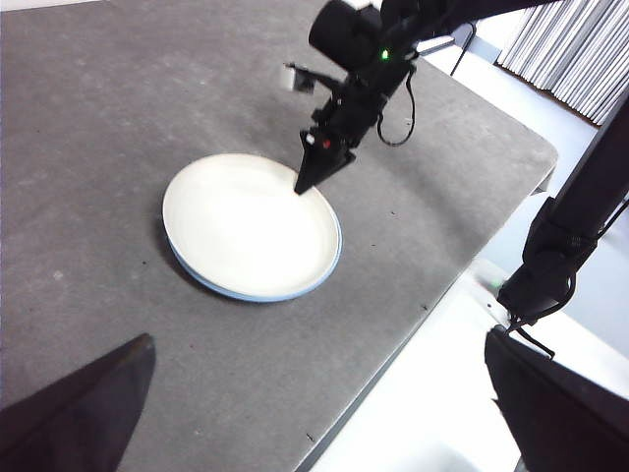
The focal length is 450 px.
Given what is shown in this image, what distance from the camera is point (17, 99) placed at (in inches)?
22.88

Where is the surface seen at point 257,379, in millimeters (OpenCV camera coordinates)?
(-62, 137, 431)

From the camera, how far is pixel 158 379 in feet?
1.325

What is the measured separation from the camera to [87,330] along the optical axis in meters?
0.413

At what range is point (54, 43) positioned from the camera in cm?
68.0

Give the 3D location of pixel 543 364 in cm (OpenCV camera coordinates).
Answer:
(4.9, 2.8, 9.9)

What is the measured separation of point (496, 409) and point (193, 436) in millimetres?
318

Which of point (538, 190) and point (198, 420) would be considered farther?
point (538, 190)

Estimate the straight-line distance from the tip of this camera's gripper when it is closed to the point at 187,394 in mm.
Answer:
325

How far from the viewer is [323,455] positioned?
405 mm

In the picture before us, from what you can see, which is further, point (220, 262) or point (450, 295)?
point (450, 295)

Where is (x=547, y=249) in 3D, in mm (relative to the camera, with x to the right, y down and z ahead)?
(259, 15, 514)

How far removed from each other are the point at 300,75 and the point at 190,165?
16.8 centimetres

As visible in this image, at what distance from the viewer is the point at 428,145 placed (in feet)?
2.650

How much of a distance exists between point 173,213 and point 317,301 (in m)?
0.190

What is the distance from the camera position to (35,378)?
37.6 cm

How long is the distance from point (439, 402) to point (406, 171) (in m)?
0.384

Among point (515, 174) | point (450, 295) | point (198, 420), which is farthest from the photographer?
point (515, 174)

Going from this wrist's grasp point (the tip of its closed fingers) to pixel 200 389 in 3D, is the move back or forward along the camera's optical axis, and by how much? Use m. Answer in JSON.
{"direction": "forward", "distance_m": 0.286}

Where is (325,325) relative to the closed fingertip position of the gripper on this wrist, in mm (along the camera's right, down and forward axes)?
(3, 69, 371)

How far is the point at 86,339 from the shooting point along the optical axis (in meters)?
0.408

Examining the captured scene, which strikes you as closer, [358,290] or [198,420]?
[198,420]

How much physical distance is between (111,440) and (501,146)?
0.909 m

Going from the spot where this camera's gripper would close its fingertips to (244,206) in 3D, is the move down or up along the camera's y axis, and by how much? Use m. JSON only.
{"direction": "up", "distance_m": 0.067}

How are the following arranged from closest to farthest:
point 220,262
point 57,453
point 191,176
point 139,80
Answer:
point 57,453 → point 220,262 → point 191,176 → point 139,80

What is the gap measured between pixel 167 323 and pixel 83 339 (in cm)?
7.3

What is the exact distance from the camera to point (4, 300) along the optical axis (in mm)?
410
